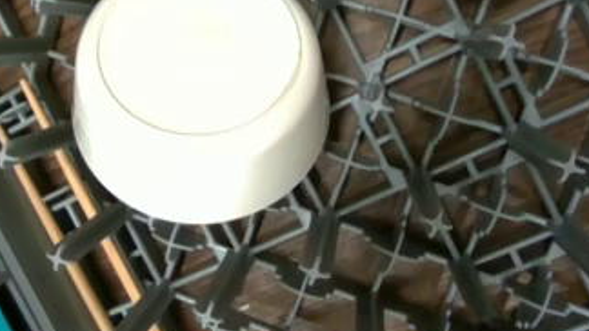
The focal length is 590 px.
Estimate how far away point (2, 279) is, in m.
0.305
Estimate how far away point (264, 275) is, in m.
0.339
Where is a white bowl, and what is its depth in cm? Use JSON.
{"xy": [200, 90], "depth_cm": 22.5}
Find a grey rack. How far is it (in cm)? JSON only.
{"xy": [486, 151], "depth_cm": 29.5}
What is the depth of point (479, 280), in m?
0.286
